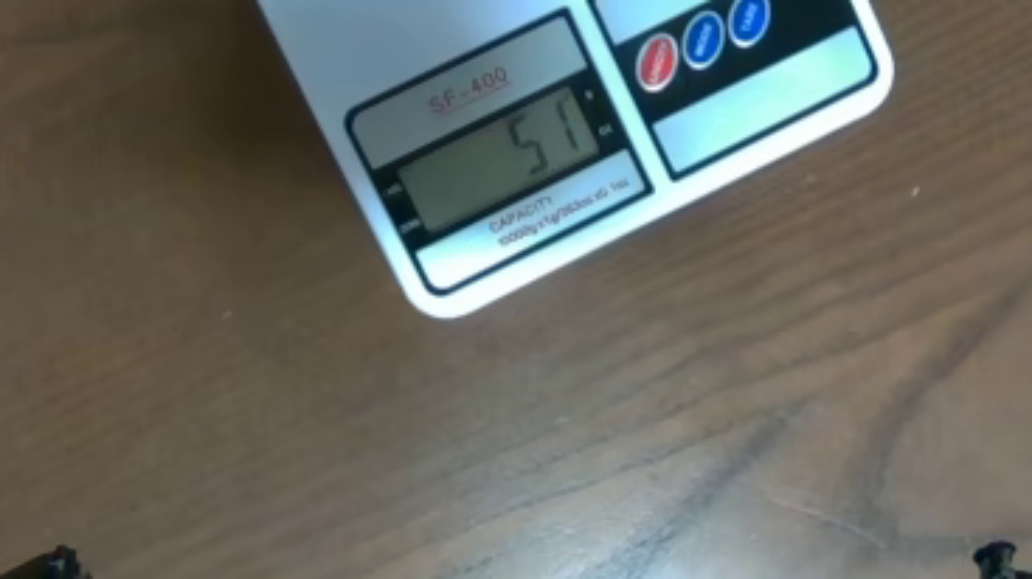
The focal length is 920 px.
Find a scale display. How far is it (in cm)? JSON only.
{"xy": [532, 141], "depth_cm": 24.9}
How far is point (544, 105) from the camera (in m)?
0.25
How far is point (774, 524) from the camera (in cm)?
26.4
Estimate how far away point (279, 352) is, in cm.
25.9
